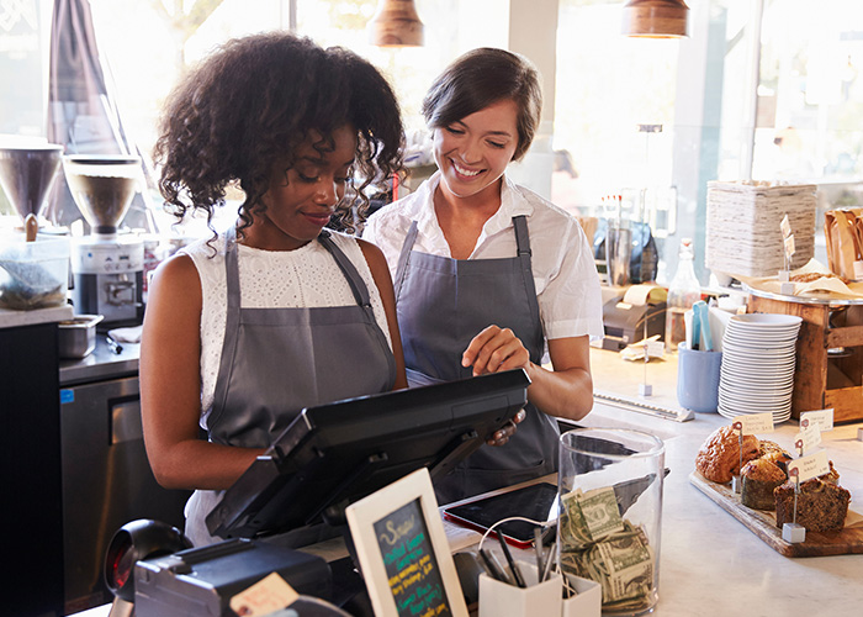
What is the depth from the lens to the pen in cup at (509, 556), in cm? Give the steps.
Edge pixels: (496, 529), (523, 588)
True span across the view ≈ 8.5 cm
Span in the image = √((523 − 496)² + (588 − 529)²) = 65 px
Focal length ≈ 930 px
Depth = focal length × true span ÷ span in the image = 930 × 8.5 ÷ 65 = 121.6 cm
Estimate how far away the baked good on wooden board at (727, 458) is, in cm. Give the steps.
Edge pixels: (706, 478), (752, 435)
True span across the view ≈ 14.1 cm
Span in the image = √((752 − 706)² + (478 − 435)²) = 63 px
Depth = focal length × true span ÷ span in the image = 930 × 14.1 ÷ 63 = 208.1 cm
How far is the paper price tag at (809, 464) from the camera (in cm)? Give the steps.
Edge pixels: (789, 474), (828, 460)
True span across the view ≈ 8.0 cm
Span in the image = √((828 − 789)² + (474 − 460)²) = 41 px
Depth = focal length × true span ÷ span in the image = 930 × 8.0 ÷ 41 = 181.5 cm
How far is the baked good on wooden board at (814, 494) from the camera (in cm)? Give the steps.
Edge pixels: (773, 495), (850, 495)
True span across the view ≈ 14.6 cm
Span in the image = 850 − 773 = 77 px
Depth = focal length × true span ÷ span in the image = 930 × 14.6 ÷ 77 = 176.3 cm
